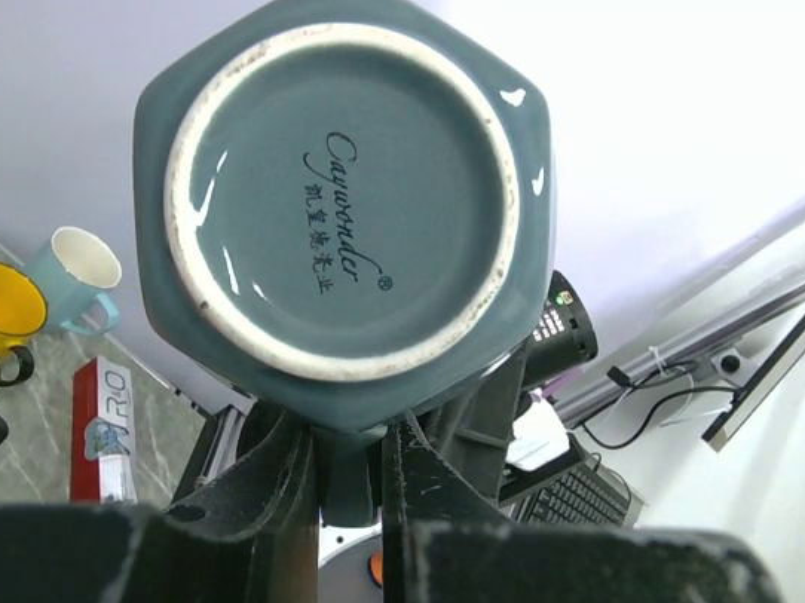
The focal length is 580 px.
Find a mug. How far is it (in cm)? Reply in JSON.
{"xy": [75, 269], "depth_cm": 64.7}
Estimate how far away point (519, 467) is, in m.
0.558
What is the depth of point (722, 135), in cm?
71.5
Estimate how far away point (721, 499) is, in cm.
108.4
